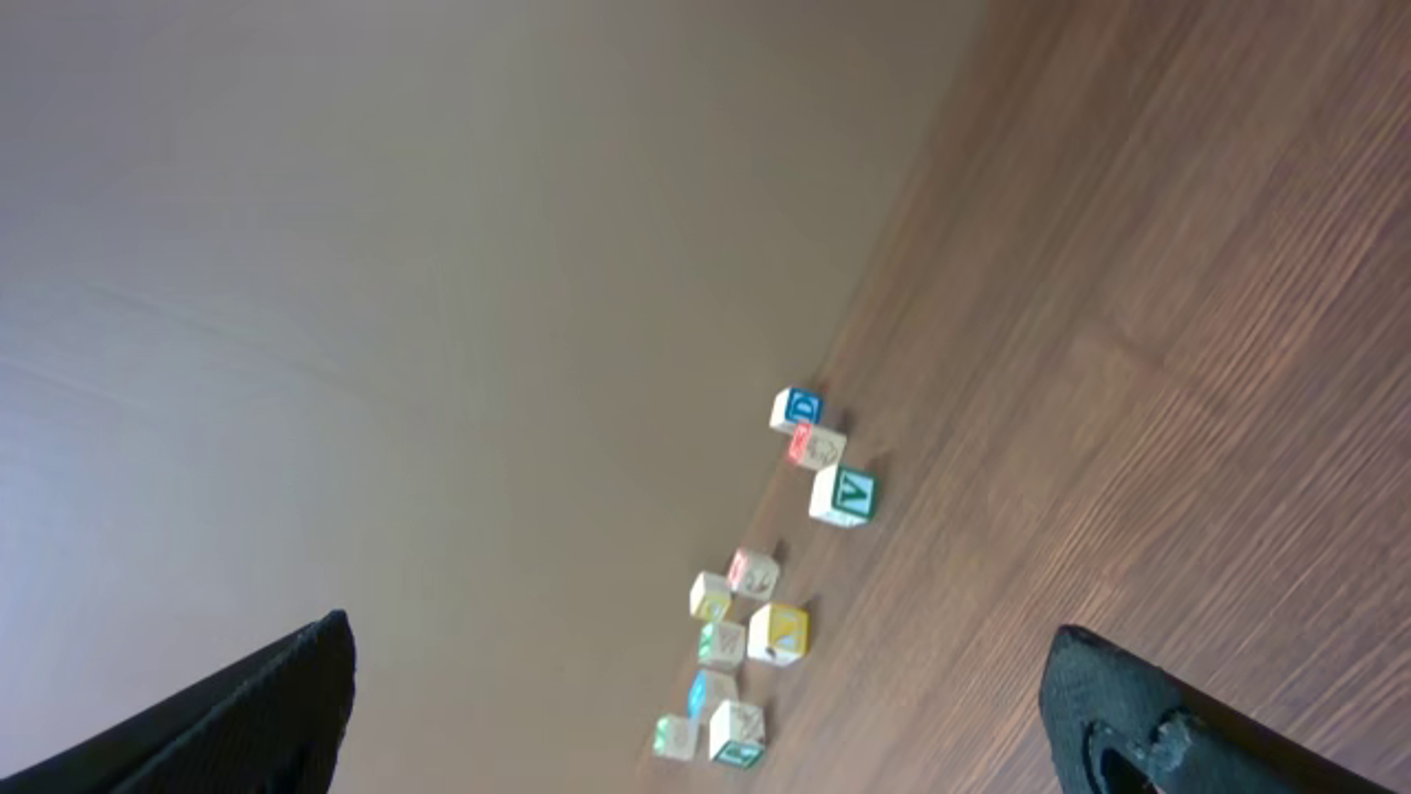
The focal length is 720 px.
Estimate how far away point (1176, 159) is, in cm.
29.0
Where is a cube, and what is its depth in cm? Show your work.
Position in the image: (845, 486)
Opposite edges: (812, 490), (875, 503)
Size in the image = sqrt((875 - 812)^2 + (503 - 490)^2) = 64 px
Real size ≈ 4.0 cm
Distance from the camera = focal length * real size / size in the image = 720 * 4.0 / 64 = 45.0 cm
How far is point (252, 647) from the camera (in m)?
0.67
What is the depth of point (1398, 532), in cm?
17.7
